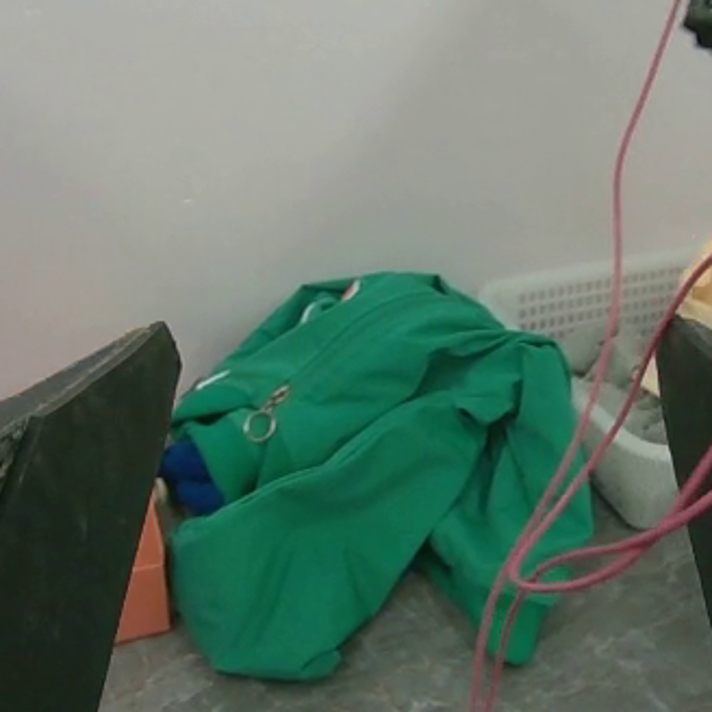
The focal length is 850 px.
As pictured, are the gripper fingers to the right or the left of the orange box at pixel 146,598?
Right
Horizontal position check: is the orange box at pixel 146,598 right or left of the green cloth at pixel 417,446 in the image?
Left
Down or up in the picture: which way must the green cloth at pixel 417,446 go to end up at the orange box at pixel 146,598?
Down
